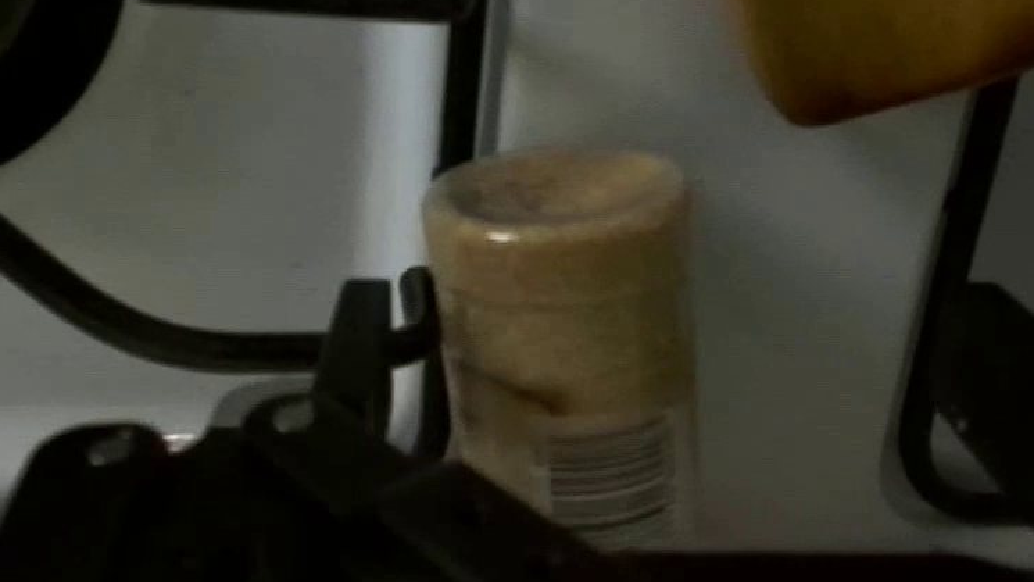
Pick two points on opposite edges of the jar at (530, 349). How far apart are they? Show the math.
True size: about 4.1 cm
Edges: (441, 352), (694, 344)
Size in pixels = sqrt((694 - 441)^2 + (352 - 344)^2) = 253 px
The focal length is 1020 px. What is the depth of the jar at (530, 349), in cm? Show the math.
Distance = focal length * true size / size in pixels = 1020 * 4.1 / 253 = 16.5 cm
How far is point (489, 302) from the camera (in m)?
0.16
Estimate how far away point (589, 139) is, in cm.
19.1
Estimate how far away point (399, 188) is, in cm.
20.6
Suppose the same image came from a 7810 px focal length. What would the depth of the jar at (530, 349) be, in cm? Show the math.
Distance = focal length * true size / size in pixels = 7810 * 4.1 / 253 = 126.6 cm
